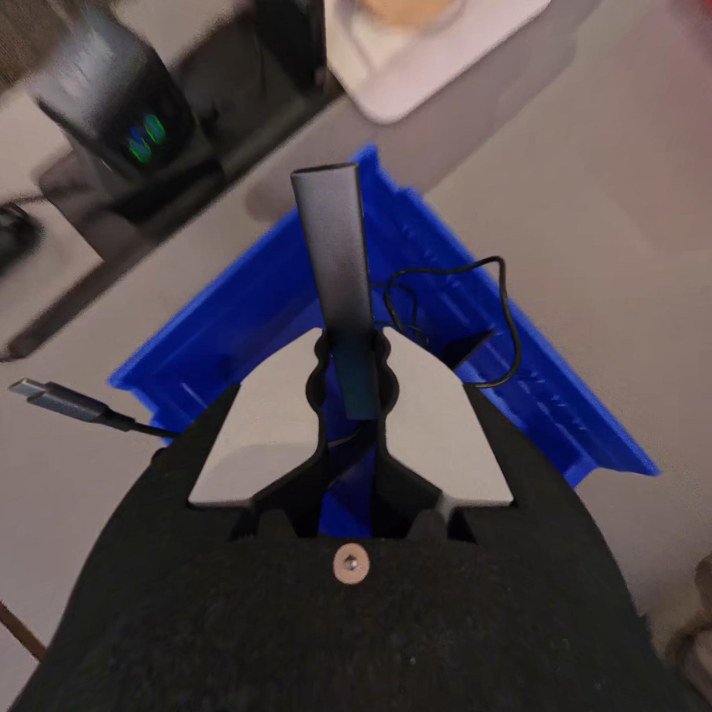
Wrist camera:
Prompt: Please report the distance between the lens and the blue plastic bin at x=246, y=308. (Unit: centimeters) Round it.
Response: About 23 cm.

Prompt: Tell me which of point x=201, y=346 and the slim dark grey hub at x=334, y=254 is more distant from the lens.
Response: Point x=201, y=346.

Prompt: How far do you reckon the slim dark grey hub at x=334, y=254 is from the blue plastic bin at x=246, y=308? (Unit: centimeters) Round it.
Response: About 14 cm.

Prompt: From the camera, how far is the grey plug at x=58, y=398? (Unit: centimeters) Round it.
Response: About 11 cm.

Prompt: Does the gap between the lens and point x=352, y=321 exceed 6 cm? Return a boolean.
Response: True

